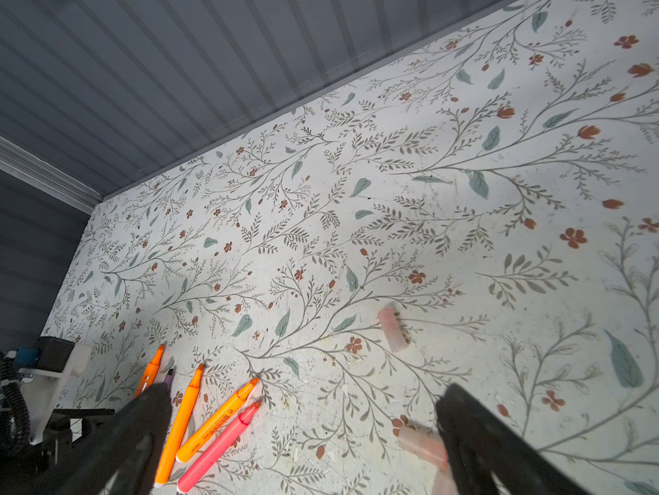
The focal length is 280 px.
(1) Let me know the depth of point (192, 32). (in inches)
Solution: It's 16.5 in away.
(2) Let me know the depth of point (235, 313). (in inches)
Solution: It's 14.2 in away.
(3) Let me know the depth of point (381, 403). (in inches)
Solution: It's 10.1 in away.
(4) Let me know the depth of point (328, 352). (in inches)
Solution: It's 11.6 in away.
